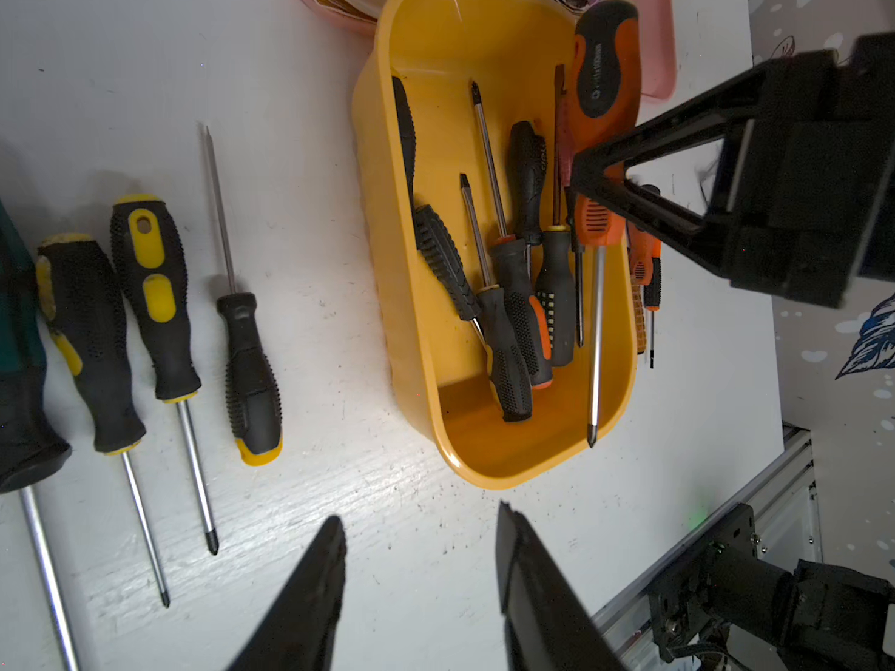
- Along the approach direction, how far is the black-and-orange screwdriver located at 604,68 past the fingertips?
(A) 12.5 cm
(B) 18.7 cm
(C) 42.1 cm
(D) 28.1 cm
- A
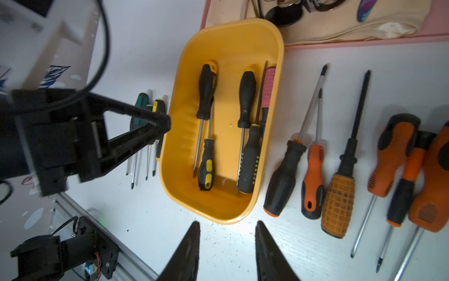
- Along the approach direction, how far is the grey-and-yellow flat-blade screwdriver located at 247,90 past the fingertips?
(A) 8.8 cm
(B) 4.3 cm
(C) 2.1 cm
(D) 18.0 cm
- D
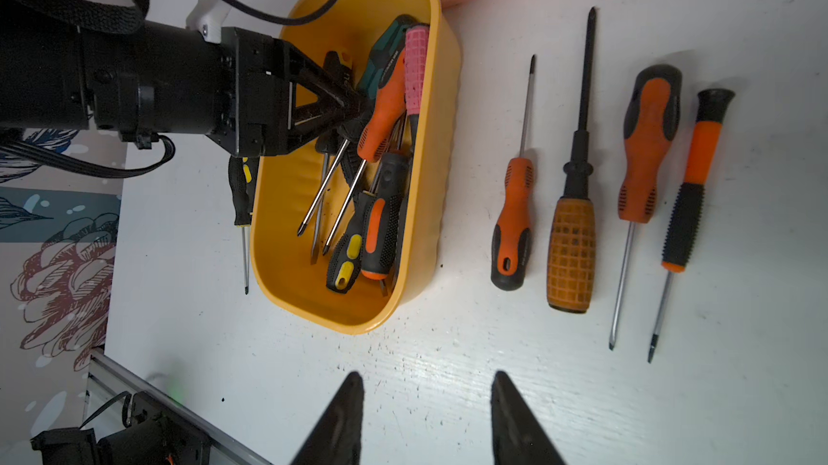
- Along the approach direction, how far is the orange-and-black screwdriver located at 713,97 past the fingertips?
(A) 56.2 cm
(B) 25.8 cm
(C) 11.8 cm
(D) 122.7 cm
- C
